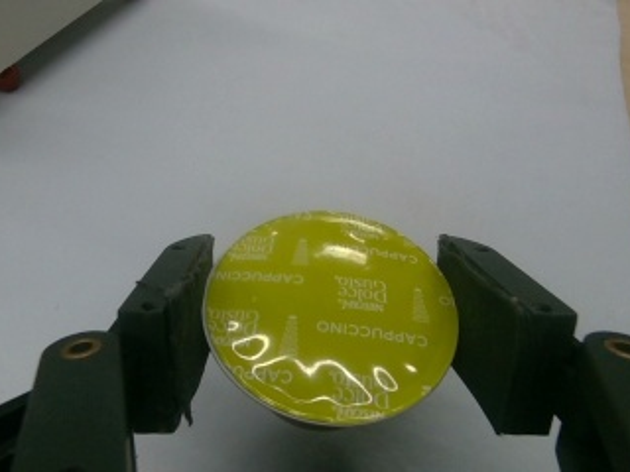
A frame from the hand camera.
the foil at [331, 313] span across (cm)	5.1
camera-to-foil at [331, 313] distance (cm)	8.5
